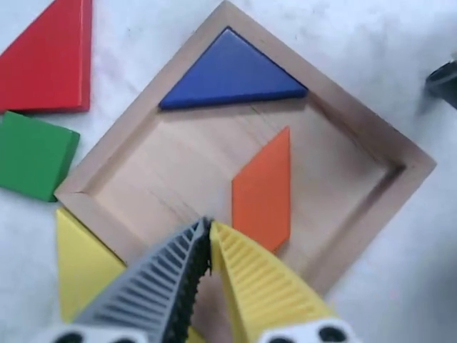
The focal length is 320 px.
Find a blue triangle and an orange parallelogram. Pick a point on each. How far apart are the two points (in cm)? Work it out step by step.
Blue triangle: at (232, 71), depth: about 14.9 cm
Orange parallelogram: at (262, 189), depth: about 14.9 cm
Offset across the image: about 5.6 cm
Depth offset = 14.9 - 14.9 = 0.0 cm
Total distance = sqrt(offset across the image^2 + depth offset^2) = sqrt(5.6^2 + 0.0^2) = 5.6 cm
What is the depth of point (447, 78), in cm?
11.5
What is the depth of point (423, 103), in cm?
15.0
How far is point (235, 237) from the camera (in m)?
0.115
